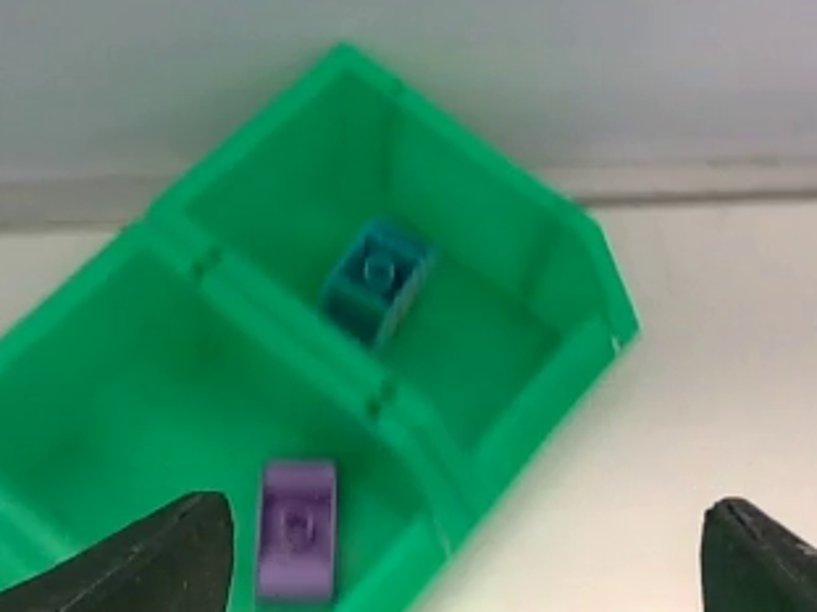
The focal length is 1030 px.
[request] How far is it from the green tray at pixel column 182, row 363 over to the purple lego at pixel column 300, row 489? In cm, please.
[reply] 8.5 centimeters
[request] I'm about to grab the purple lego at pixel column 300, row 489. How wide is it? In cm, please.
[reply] 3.1 centimeters
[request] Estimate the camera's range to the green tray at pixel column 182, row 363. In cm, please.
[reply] 45.8 centimeters
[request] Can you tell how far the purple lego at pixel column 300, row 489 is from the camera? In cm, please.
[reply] 42.7 centimeters
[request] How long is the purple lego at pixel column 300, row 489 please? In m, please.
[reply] 0.059 meters
